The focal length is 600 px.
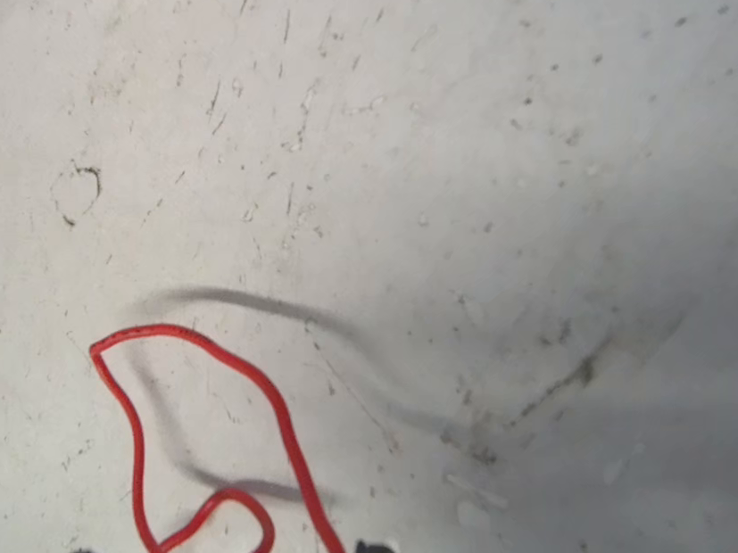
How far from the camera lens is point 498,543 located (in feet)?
0.404

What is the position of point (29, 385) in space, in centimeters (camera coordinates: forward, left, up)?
(18.0, 11.2, -3.4)

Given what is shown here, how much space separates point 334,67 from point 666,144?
0.222 ft

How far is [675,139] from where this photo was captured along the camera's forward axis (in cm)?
11.6

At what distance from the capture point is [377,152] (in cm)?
13.7

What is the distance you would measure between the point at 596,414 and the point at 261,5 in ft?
0.377

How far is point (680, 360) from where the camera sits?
0.114 m

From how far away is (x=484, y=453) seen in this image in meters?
0.125

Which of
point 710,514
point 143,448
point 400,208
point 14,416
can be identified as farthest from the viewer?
point 14,416

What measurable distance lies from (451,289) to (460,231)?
0.036 ft

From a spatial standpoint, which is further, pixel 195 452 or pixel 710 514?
pixel 195 452

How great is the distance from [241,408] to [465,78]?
3.42 inches

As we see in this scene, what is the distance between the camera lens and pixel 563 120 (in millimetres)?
123

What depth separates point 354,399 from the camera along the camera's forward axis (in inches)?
5.35

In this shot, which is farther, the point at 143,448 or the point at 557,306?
the point at 143,448

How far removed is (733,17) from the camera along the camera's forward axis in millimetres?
114

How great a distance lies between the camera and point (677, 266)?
0.377 feet

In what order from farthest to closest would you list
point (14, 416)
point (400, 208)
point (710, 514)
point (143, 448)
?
point (14, 416), point (143, 448), point (400, 208), point (710, 514)

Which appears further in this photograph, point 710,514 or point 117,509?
point 117,509

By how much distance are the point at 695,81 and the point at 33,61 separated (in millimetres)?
193

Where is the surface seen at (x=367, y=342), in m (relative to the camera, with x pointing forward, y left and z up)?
(0.135, 0.002, -0.013)

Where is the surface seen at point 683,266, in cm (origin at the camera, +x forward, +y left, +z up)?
(11.5, -4.9, 0.2)

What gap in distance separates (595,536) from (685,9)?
8.5 cm
